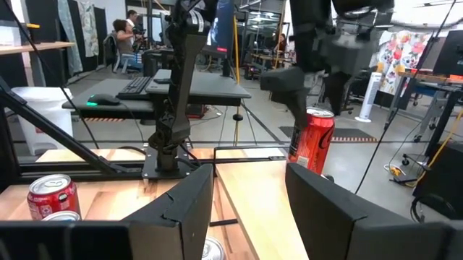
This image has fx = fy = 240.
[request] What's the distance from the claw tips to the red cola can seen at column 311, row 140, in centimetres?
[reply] approximately 30.1 centimeters
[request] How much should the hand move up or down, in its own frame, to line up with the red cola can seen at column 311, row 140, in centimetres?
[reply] 9.4 centimeters down
